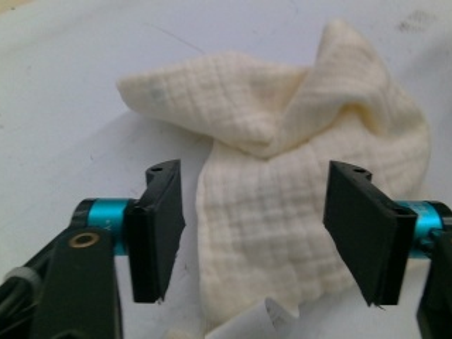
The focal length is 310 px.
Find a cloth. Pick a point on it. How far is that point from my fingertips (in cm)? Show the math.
Where the fingertips would meet: at (250, 189), depth: about 11.4 cm
Cloth: at (286, 137), depth: about 17.1 cm
Forward = object depth - fingertip depth = 17.1 - 11.4 = 5.7 cm
Right of the fingertips: about 2.4 cm
Down from the fingertips: about -2.5 cm
Straight-line distance = sqrt(forward^2 + right^2 + down^2) = sqrt(5.7^2 + 2.4^2 + (-2.5)^2) = 6.7 cm
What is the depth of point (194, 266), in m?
0.159
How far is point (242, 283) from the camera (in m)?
0.148
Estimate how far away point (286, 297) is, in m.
0.148
